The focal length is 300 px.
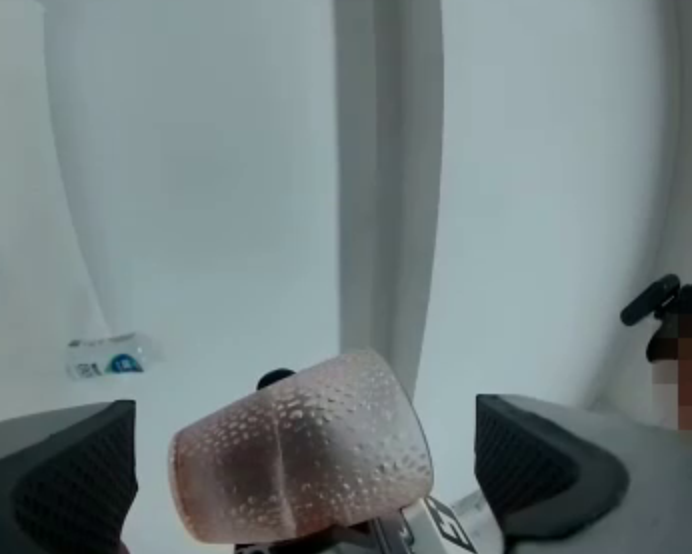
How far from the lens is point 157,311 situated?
1.969 feet

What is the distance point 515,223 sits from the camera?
2.334 feet

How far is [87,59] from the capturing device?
35.9cm

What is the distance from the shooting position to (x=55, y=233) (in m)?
0.38

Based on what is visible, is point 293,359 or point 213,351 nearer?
point 213,351

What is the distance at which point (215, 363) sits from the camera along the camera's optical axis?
70.7 cm

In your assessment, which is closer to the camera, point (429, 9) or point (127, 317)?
point (429, 9)

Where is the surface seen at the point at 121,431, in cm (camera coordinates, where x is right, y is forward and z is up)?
(-7.4, 8.0, -5.4)

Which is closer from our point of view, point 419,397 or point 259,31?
point 259,31

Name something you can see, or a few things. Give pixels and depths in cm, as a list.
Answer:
- cup [301,447]: 10.5 cm

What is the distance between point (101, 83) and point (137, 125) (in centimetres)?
11.2

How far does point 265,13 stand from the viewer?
0.46 metres

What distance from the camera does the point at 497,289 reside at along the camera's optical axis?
30.69 inches

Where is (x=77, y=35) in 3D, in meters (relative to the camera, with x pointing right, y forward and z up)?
(-0.492, 0.331, 0.453)

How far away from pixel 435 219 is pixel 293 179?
0.31 meters

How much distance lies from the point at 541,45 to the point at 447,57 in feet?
1.02

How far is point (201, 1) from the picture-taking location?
1.322 feet

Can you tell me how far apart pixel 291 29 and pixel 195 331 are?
0.70m
